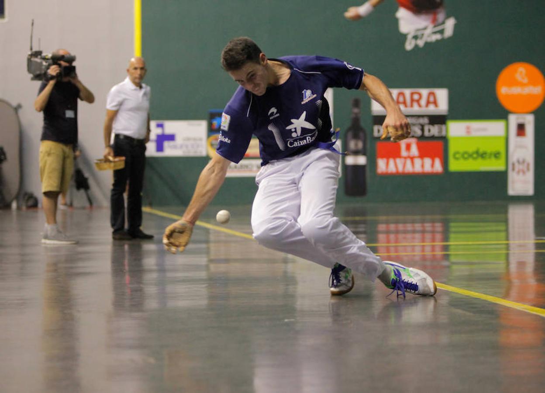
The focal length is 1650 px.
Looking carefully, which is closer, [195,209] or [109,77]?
[195,209]

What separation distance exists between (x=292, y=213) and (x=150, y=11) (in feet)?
68.8

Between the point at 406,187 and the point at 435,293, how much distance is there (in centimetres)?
2083

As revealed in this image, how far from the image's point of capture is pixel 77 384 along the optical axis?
5341mm

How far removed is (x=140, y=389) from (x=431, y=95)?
81.2 feet

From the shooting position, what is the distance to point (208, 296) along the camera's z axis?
8.95 meters

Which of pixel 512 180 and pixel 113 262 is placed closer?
pixel 113 262

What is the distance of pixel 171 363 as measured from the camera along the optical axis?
5.89 metres

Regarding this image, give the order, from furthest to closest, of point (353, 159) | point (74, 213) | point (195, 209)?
point (353, 159)
point (74, 213)
point (195, 209)

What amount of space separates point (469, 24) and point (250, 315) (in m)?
22.7

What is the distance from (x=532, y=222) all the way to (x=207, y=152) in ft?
34.9

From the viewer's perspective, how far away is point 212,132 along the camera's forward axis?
29.2m

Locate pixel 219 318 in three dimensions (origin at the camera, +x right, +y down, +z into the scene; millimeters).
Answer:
(-245, 565, 7606)

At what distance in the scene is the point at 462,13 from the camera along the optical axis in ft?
98.0

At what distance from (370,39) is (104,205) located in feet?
18.4

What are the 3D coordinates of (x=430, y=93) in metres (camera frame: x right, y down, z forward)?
(2.84, -1.85, 29.61)

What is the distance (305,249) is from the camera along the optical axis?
27.7 ft

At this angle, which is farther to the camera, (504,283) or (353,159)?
(353,159)

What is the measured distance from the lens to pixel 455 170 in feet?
97.6

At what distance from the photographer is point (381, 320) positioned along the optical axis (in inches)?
291

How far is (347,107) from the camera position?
29.4m

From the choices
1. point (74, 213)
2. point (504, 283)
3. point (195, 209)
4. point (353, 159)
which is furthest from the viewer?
point (353, 159)

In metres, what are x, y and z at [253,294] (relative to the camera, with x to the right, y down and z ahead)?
(-0.10, 0.54, 9.04)
